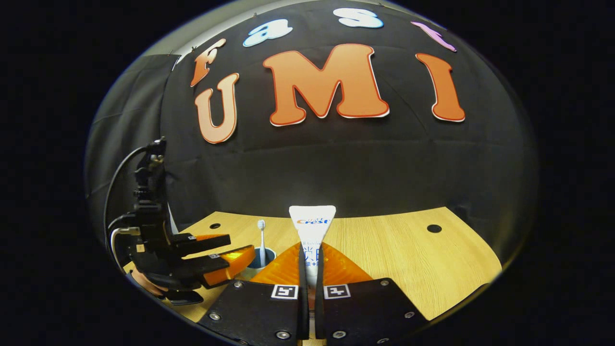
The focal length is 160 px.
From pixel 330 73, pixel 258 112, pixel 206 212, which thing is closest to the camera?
pixel 330 73

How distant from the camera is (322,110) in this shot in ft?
1.313

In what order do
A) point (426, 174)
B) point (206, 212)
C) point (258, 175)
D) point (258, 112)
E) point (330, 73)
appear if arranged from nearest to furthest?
1. point (330, 73)
2. point (426, 174)
3. point (258, 112)
4. point (258, 175)
5. point (206, 212)

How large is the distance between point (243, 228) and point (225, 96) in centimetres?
58.4

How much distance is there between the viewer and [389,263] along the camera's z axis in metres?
0.256

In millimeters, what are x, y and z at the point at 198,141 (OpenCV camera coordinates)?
(-523, -196, 569)

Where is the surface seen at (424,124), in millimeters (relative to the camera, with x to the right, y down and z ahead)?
(341, -178, 330)

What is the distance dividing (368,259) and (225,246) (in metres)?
0.419

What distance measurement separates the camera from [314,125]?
425 mm

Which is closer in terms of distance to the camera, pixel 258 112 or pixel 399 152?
pixel 399 152

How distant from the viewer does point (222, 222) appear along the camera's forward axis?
1.867ft

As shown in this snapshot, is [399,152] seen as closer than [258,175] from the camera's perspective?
Yes

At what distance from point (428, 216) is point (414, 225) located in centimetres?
8.3

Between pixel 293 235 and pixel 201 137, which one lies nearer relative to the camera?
pixel 293 235

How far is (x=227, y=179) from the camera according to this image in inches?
23.25

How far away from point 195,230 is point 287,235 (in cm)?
41.8

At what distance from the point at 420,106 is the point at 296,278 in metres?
0.513

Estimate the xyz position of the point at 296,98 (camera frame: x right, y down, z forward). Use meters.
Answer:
(-0.039, -0.267, 0.403)

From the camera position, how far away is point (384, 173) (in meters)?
0.424

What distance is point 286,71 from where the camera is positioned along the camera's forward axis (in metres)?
0.369

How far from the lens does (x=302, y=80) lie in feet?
1.222

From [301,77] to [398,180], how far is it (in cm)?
46.5

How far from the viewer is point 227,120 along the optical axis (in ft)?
1.605
